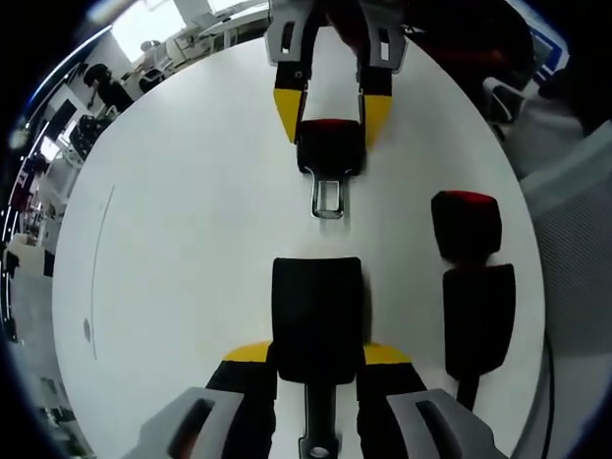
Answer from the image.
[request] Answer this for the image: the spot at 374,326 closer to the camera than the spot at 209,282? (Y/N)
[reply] Y.
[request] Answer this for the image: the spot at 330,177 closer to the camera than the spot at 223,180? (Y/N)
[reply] Y.
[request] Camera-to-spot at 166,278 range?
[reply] 160 mm.
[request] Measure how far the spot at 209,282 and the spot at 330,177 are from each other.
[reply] 125 mm.
